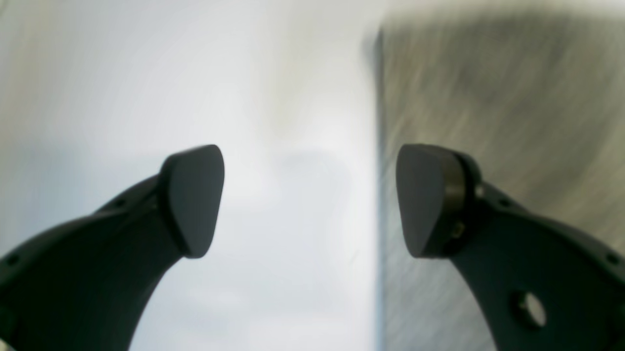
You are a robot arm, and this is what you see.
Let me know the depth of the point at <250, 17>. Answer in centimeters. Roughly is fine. 19 cm
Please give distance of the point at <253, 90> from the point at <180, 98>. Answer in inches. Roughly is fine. 2 in
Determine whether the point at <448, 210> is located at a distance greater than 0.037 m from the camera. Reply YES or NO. YES
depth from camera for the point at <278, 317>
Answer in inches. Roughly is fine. 6 in
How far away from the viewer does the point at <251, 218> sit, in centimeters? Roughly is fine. 17 cm
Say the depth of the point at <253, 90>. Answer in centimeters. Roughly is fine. 18 cm
